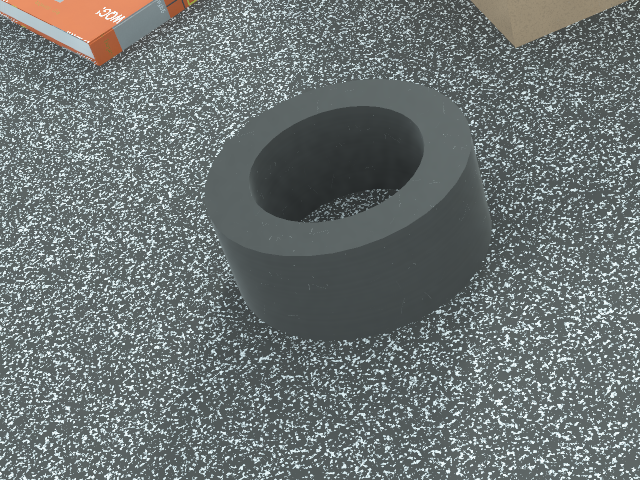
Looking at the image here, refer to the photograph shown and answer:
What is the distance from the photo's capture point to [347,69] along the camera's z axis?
69.9 centimetres

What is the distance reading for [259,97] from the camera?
701 millimetres

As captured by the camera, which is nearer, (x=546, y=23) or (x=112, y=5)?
(x=546, y=23)

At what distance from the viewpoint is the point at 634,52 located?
2.119ft

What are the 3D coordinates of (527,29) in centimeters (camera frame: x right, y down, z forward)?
(10.4, -10.5, 67.0)

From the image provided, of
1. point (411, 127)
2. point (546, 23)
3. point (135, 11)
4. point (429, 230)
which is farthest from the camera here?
point (135, 11)

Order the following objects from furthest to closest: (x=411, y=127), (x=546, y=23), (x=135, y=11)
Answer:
(x=135, y=11) → (x=546, y=23) → (x=411, y=127)

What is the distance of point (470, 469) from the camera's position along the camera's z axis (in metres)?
0.484

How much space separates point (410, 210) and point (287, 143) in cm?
8.9

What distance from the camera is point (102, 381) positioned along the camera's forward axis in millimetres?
570

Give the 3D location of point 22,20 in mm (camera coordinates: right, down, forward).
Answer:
(-184, -136, 828)

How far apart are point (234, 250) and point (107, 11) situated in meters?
0.287

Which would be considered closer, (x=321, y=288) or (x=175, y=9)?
(x=321, y=288)

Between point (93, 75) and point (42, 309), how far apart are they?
7.58 inches

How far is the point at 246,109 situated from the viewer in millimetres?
696

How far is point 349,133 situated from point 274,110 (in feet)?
0.116

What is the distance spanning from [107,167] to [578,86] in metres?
0.241

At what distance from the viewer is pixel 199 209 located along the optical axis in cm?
64.2

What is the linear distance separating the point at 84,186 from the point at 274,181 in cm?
13.3

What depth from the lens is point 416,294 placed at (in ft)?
1.772

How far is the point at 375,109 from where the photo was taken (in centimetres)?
58.5

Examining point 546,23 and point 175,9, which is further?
point 175,9

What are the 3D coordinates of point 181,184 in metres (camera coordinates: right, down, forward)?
(-0.068, -0.027, 0.661)
